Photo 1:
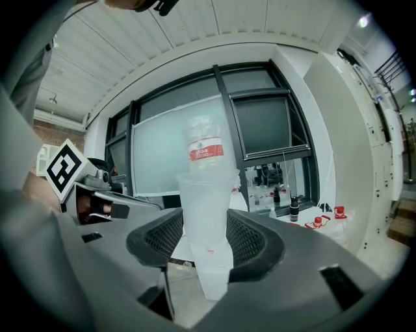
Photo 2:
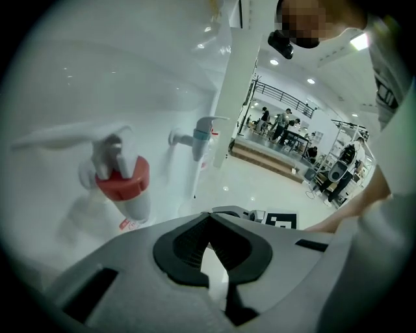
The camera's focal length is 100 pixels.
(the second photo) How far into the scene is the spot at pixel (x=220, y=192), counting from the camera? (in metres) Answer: approximately 1.05 meters
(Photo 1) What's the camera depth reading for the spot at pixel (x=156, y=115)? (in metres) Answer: approximately 1.41 meters
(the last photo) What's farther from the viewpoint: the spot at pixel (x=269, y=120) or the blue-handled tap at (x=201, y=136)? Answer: the spot at pixel (x=269, y=120)
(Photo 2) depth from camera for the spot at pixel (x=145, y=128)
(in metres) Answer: approximately 0.08 meters
